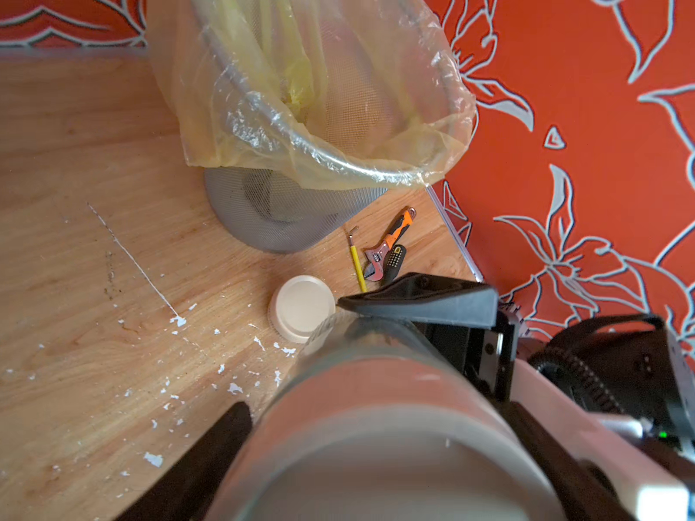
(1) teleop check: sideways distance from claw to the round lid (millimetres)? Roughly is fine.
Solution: 95 mm left.
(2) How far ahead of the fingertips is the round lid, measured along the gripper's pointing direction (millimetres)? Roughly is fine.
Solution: About 248 mm.
